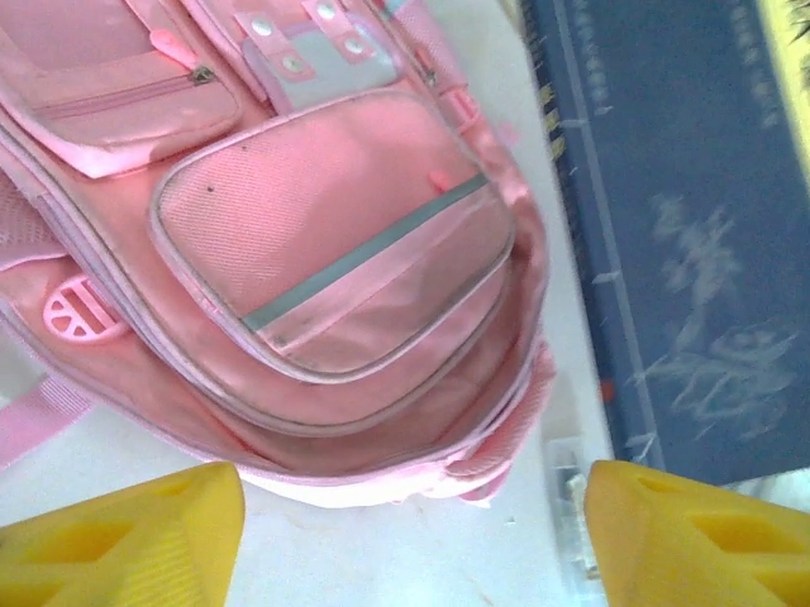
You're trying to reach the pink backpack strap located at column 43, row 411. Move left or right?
Aligning the TCP with the pink backpack strap located at column 43, row 411 requires a shift to the left.

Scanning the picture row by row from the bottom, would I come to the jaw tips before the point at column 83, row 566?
Nope.

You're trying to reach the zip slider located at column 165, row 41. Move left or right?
Aligning the TCP with the zip slider located at column 165, row 41 requires a shift to the left.

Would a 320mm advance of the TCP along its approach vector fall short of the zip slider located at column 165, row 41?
Nope

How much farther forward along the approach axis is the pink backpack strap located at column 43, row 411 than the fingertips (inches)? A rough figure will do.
Looking down the gripper's axis, the fingertips are behind the pink backpack strap located at column 43, row 411 by 5in.

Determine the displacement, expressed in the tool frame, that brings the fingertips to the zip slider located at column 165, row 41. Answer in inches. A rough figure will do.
In gripper coordinates, the offset from the fingertips to the zip slider located at column 165, row 41 is 6in left, 3in up and 10in forward.

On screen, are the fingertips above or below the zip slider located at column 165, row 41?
The fingertips appear below the zip slider located at column 165, row 41 in the shot.

